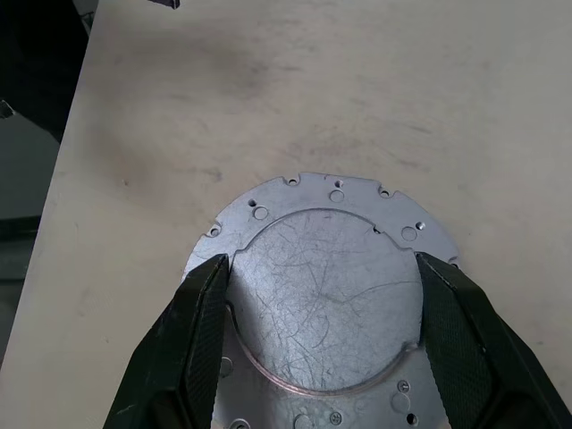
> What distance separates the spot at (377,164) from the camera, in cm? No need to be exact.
17
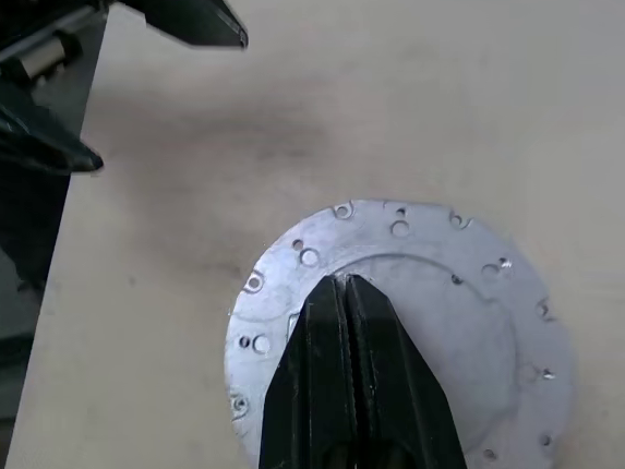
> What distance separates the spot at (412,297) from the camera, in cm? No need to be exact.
10
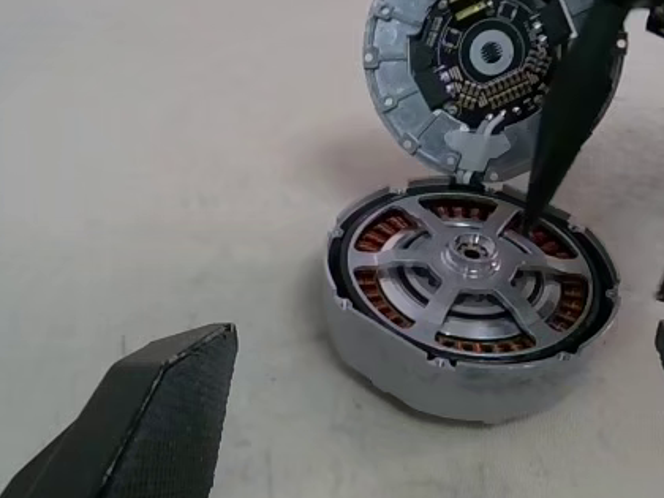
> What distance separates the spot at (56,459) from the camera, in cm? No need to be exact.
6
